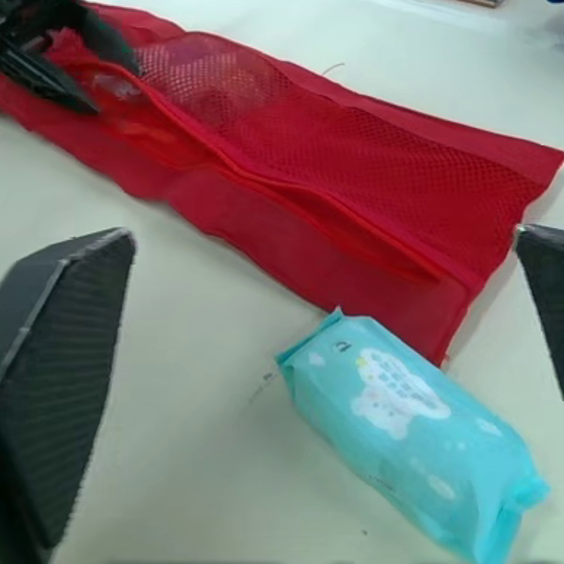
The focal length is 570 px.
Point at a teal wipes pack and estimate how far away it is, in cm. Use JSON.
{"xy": [454, 468], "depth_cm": 18.0}
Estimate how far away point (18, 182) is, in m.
0.34
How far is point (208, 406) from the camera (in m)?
0.23
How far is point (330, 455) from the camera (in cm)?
20.9
